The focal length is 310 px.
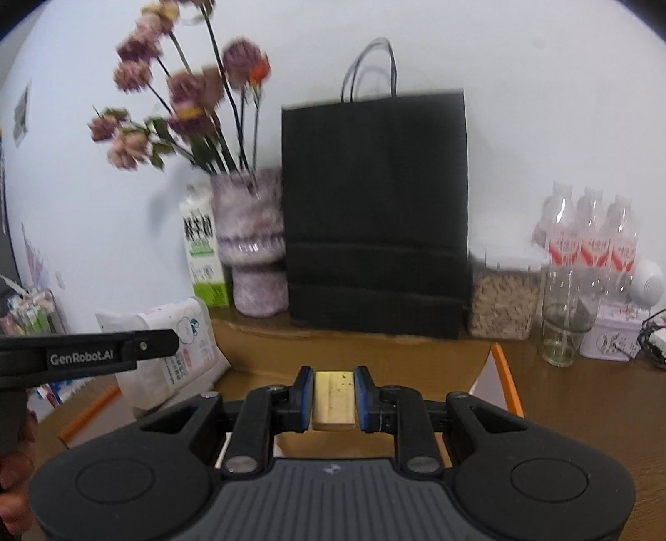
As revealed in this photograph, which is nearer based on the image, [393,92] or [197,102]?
[197,102]

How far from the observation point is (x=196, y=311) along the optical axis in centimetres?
22.8

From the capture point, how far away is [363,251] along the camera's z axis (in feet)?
1.342

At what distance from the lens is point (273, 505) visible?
0.044m

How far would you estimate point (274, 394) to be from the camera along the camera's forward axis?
0.312ft

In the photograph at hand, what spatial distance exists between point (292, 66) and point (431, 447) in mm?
582

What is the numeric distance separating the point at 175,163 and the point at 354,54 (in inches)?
17.83

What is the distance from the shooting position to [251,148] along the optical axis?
0.468 m

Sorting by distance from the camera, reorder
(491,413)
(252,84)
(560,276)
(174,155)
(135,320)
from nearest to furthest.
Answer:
1. (491,413)
2. (135,320)
3. (252,84)
4. (560,276)
5. (174,155)

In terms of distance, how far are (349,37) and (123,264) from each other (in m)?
0.856

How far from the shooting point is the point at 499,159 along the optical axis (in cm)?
39.0

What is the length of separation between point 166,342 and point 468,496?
15.9 centimetres

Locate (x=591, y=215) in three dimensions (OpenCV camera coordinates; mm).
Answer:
(393, -130, 337)

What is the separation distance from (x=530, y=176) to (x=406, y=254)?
24.9 centimetres

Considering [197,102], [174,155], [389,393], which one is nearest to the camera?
[389,393]

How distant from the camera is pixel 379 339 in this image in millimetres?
294

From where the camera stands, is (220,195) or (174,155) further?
(174,155)

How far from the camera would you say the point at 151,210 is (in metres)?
0.670

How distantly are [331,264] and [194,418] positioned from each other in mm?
371

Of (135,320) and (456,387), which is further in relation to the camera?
(456,387)

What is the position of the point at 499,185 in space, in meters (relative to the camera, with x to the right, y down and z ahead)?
(0.255, -0.178, 0.406)

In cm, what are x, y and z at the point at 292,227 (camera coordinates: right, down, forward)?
(-5.9, -10.5, 43.2)

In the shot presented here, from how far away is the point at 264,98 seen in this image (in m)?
0.465
